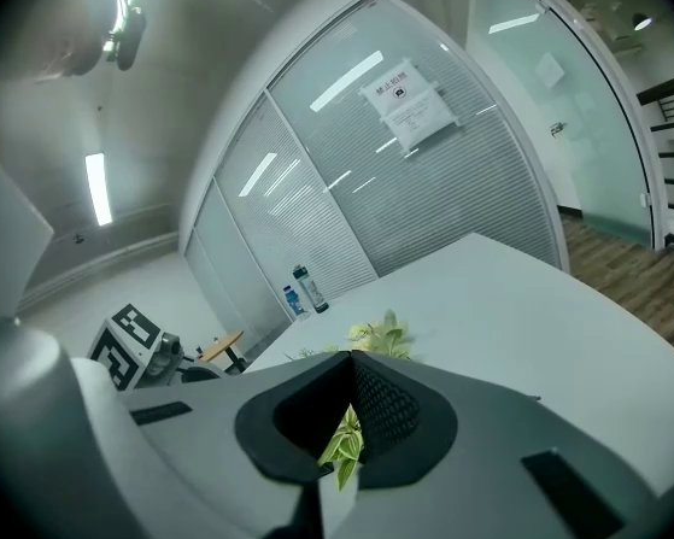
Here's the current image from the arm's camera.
Prompt: Tell me how far into the scene the spot at (508, 191) sits, measured from the camera. Use inches. Number only.
Response: 25.3

Prompt: Work out how far the spot at (386, 140) is from the camera's viewpoint. Use inches. Number only.
Response: 33.5

Prompt: For this image, determine the depth of the spot at (255, 399). Use inches. Number only.
Response: 2.2

Prompt: Find the depth of the spot at (368, 121). Use inches. Number only.
Response: 33.4

Prompt: What is the distance between the camera and the spot at (247, 351) (inches)? Number only.
Response: 118.9

Prompt: i need the depth for the spot at (217, 322)
Use inches. Number only.
Response: 125.6

